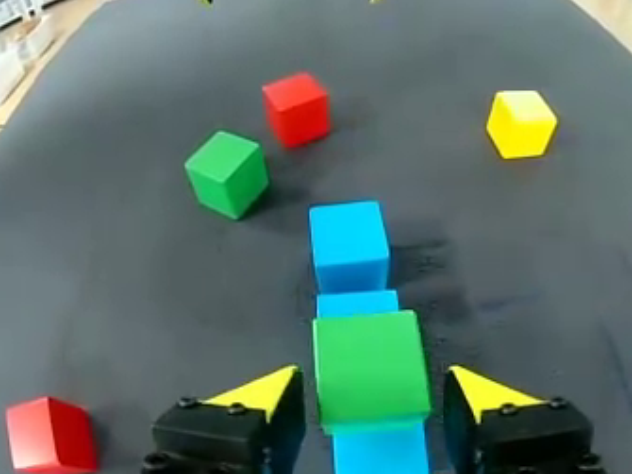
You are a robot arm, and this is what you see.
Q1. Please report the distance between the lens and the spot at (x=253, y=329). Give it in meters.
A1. 0.175 m

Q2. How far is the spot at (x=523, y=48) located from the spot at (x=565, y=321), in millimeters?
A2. 265 mm

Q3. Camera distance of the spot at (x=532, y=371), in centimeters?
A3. 14.8 cm

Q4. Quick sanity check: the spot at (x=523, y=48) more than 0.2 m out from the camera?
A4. yes

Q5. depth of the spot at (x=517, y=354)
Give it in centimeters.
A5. 15.3 cm

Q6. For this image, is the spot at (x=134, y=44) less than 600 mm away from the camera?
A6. yes

